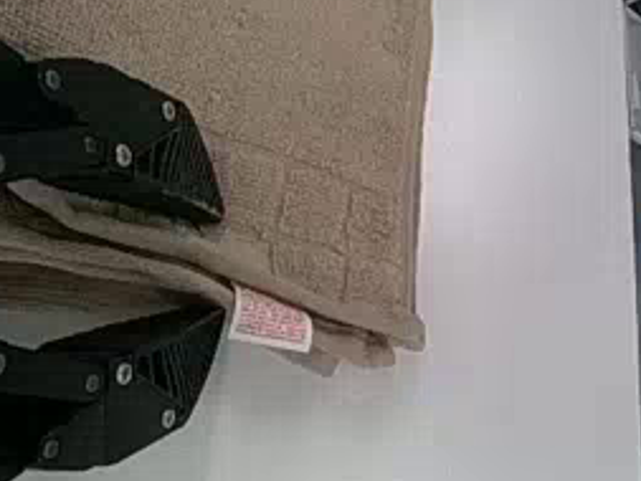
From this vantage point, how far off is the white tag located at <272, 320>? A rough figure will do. ~0.20m
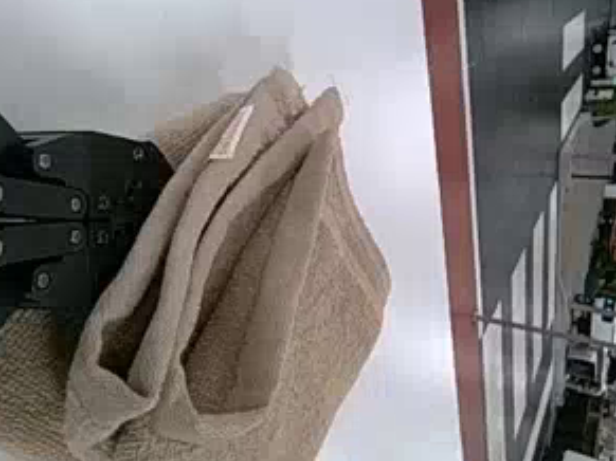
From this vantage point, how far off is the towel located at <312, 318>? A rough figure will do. ~0.29m
